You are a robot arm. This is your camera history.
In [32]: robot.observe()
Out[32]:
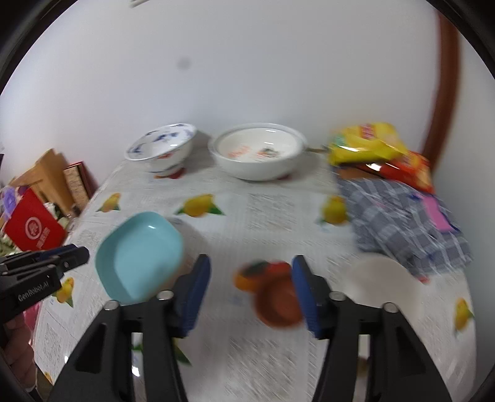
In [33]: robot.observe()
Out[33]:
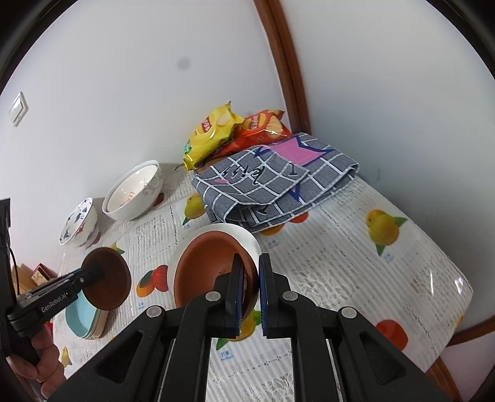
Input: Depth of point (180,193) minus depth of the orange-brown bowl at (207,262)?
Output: ~30.8 centimeters.
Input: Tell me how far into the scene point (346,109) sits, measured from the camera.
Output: ~39.3 centimeters.
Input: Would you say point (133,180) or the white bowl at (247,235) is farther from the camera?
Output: Point (133,180).
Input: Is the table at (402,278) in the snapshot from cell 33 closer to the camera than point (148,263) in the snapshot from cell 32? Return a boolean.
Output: True
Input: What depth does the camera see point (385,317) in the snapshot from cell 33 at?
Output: ~16.0 centimeters.
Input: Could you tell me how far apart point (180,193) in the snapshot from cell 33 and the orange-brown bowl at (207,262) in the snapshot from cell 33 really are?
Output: ~34.7 centimeters.
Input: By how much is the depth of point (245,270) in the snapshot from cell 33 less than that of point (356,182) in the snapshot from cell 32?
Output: 19.8 centimeters.
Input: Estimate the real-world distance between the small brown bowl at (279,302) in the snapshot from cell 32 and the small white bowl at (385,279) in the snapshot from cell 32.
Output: ~13.9 centimeters.
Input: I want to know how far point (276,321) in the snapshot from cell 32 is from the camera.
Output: ~18.5 centimeters.
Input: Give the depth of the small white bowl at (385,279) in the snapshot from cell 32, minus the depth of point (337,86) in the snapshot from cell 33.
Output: -18.7 centimeters.
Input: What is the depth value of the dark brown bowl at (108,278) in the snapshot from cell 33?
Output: ~16.9 centimeters.
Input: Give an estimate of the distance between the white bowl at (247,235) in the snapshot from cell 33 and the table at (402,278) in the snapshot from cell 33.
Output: ~21.8 centimeters.
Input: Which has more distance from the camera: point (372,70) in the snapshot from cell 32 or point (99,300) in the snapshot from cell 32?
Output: Point (372,70) in the snapshot from cell 32.
